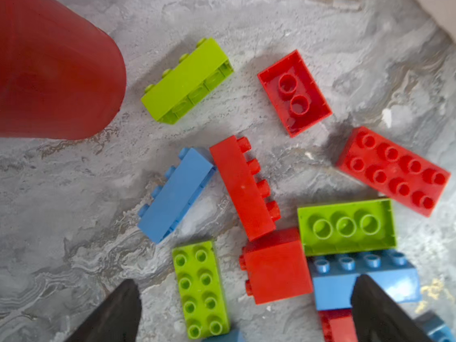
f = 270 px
EE-frame delta to the lime green lego at x=202, y=69: Left: 3 cm; up: 4 cm; forward: 12 cm
the lime brick at x=200, y=288 along-axis offset from the jaw tips: 7 cm
sideways offset of the lime brick at x=200, y=288 from fingertips: Left: 3 cm
tool tip to the blue brick at x=336, y=271: 11 cm
